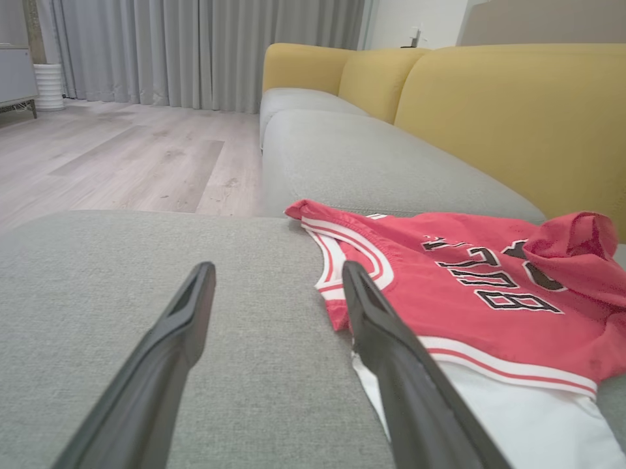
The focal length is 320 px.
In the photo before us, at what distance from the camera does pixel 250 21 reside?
3.036 metres

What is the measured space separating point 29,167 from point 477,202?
6.006 ft

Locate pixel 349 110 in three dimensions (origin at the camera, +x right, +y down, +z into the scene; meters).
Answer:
(0.186, -0.641, 1.697)

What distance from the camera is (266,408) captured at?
17.5 cm

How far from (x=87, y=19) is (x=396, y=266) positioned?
3.853 metres

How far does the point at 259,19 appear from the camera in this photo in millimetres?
3041

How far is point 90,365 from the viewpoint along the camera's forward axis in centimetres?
18.0

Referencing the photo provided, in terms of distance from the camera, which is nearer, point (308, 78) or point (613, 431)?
point (613, 431)

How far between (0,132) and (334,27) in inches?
115.89

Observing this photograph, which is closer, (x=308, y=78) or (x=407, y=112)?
(x=407, y=112)

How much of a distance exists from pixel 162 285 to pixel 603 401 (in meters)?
0.328

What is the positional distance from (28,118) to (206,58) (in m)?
1.676

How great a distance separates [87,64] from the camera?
2.899 meters

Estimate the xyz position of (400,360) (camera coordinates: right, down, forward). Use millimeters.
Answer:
(19, 28, 72)

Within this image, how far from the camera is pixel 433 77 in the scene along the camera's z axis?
50.76 inches

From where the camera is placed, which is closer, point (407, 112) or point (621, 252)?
point (621, 252)

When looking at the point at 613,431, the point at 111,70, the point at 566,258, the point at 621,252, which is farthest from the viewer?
the point at 111,70

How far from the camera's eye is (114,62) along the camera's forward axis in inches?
116.17

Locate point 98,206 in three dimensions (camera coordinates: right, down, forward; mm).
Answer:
(-817, -110, 1131)

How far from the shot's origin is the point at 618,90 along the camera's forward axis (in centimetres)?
63.9

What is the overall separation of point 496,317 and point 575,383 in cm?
7.0

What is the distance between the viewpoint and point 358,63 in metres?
2.177

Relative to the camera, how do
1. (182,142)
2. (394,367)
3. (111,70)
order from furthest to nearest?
(111,70), (182,142), (394,367)
